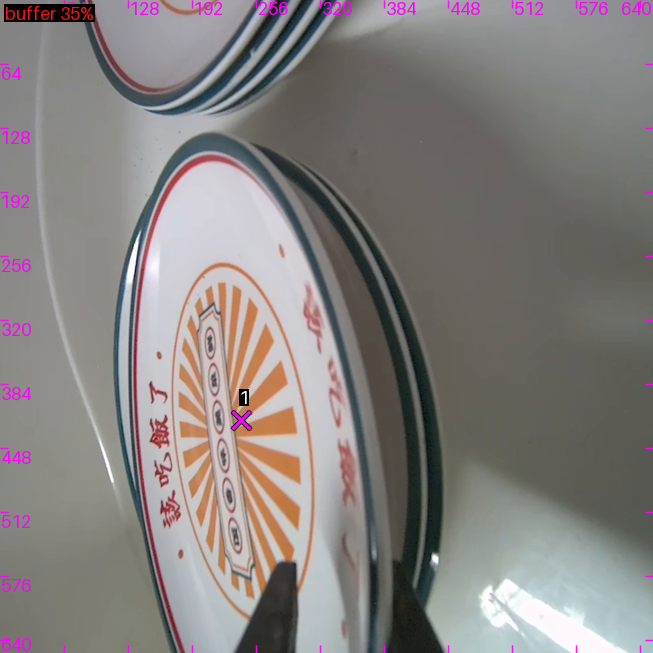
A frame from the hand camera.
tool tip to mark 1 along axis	6 cm
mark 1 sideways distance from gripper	3 cm left
